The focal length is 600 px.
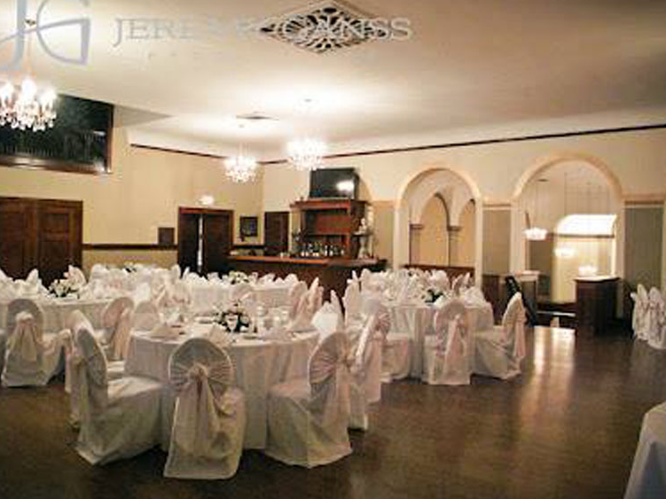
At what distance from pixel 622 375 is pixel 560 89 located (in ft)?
13.6

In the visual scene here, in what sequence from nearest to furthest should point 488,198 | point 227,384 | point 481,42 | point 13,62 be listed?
point 227,384 < point 481,42 < point 13,62 < point 488,198

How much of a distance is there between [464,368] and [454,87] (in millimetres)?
4241

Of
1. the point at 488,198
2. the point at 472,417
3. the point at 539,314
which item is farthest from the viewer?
the point at 539,314

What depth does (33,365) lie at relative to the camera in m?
5.93

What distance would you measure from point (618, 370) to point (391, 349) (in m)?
2.93

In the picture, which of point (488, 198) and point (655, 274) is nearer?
point (655, 274)

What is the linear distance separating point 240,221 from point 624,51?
33.7ft

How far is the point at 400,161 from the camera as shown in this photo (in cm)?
1315

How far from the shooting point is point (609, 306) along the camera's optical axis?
33.7 ft

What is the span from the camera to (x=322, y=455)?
403 cm

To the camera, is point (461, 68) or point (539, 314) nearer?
point (461, 68)

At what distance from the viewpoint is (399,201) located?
1318 centimetres

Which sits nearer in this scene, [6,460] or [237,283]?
[6,460]

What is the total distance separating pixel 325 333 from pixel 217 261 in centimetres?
996

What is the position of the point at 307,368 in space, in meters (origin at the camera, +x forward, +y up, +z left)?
(4.45, -0.89, 0.19)

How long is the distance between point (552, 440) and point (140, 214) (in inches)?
410

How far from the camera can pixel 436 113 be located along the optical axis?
1049cm

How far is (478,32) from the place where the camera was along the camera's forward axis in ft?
20.3

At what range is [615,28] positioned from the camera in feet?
19.8

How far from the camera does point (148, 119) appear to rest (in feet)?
37.9

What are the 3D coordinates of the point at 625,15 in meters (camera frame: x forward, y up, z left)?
(5.67, 2.23, -2.79)

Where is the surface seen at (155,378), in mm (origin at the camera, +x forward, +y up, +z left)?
(4269, -927, 1270)
